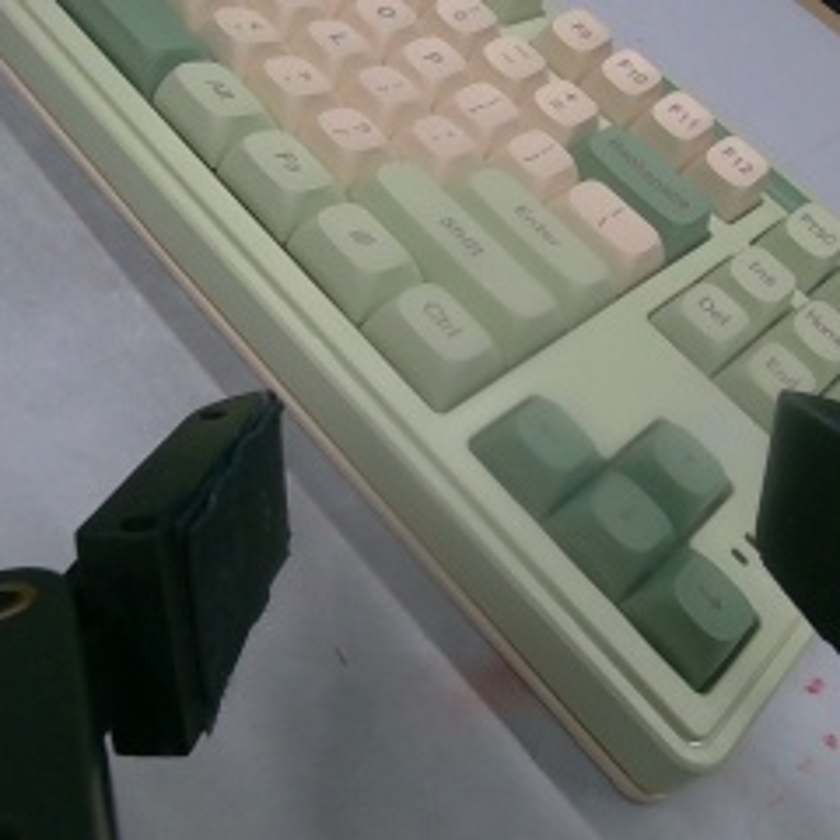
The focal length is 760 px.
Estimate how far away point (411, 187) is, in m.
0.16
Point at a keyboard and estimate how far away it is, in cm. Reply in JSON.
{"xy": [530, 285], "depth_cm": 15.3}
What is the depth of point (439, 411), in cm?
13.9
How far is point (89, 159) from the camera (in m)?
0.17
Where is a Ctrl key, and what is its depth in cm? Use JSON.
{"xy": [421, 327], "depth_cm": 13.9}
